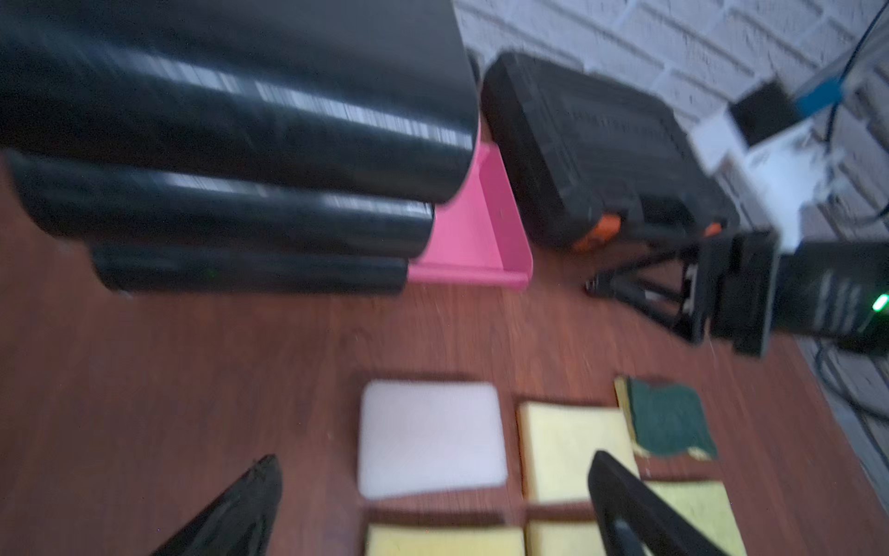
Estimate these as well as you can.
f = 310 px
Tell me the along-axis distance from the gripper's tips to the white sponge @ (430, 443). 9.6 cm.
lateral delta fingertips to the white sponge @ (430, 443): 0.5 cm left.
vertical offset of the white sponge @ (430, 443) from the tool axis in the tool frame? 11.4 cm down.
